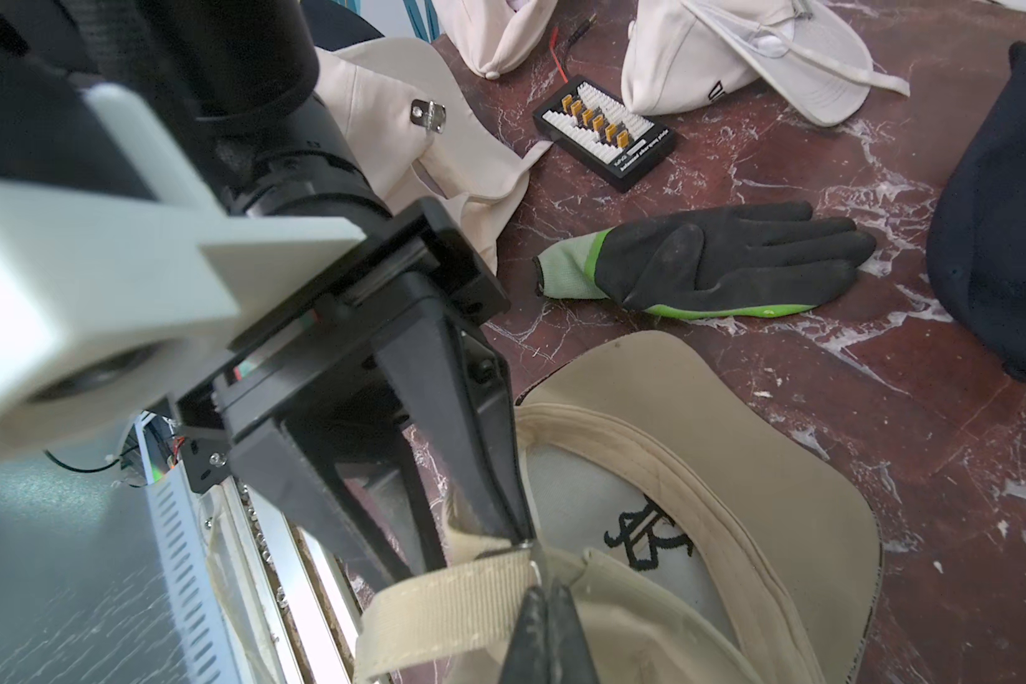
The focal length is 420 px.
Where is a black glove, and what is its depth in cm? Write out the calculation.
Pixel: (754, 260)
Edge pixels: (539, 274), (871, 254)
Apparent span = √((871 - 539)² + (274 - 254)²) = 333 px
Physical span ≈ 24.0 cm
Depth = focal length × physical span / apparent span = 420 × 24.0 / 333 = 30.3 cm
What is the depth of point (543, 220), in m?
0.41
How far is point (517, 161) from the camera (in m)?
0.44
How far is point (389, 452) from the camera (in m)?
0.16
